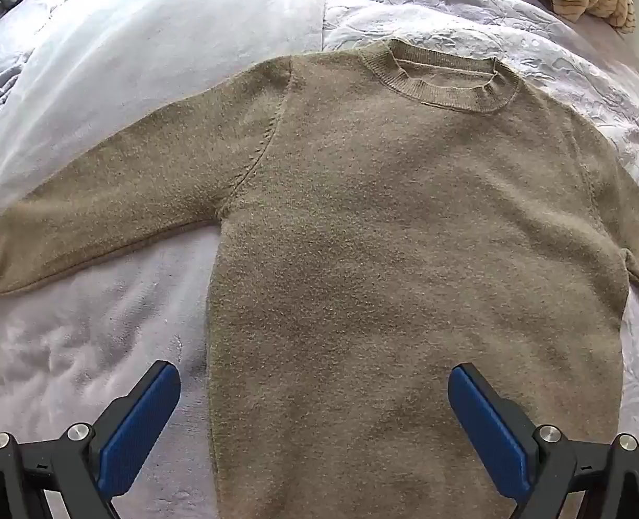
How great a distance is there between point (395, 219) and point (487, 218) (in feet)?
0.269

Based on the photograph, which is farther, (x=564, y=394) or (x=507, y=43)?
(x=507, y=43)

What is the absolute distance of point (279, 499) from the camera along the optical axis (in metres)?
0.195

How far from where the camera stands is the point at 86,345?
223 millimetres

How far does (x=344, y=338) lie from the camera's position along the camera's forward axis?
22.5 cm

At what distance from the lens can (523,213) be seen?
0.794ft

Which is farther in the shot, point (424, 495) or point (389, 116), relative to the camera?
point (389, 116)

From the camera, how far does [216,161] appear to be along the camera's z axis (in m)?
0.259

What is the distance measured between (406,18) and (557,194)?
0.263 m

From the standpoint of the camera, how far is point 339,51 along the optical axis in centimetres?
27.8

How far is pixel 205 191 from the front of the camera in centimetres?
25.2

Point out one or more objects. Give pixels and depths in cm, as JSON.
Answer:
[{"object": "brown knitted sweater", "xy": [403, 248], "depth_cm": 24.0}, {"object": "lilac bedspread", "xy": [47, 363], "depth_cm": 21.5}]

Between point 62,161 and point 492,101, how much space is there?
1.492 feet

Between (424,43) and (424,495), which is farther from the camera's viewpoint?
(424,43)

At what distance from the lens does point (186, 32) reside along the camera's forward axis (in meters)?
0.299

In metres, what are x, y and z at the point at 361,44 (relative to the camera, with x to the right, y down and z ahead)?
(0.045, -0.227, 0.284)

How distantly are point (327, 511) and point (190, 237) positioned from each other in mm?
243

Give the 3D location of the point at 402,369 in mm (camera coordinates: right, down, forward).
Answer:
(61, 79, 218)
